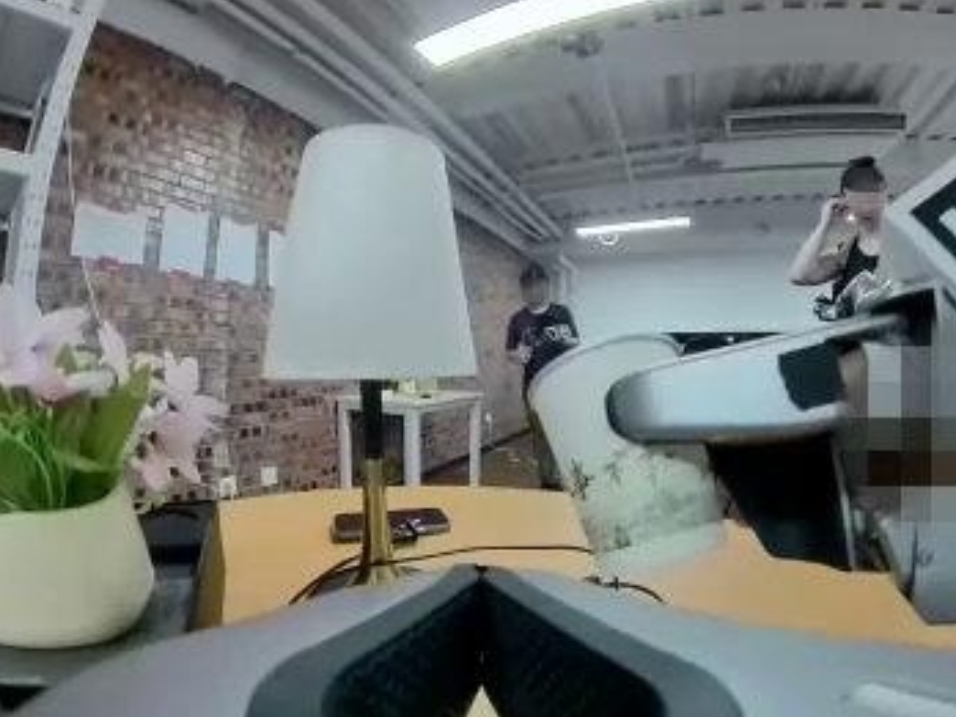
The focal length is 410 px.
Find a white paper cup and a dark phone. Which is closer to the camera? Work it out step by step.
White paper cup: at (649, 504), depth ≈ 13.4 cm
Dark phone: at (410, 523), depth ≈ 48.3 cm
Depths: 13.4 < 48.3
Closer: white paper cup
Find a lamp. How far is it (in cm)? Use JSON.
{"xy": [369, 300], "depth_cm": 23.7}
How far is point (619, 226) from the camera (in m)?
3.957
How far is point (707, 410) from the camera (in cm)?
12.1
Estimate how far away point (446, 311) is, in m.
0.269
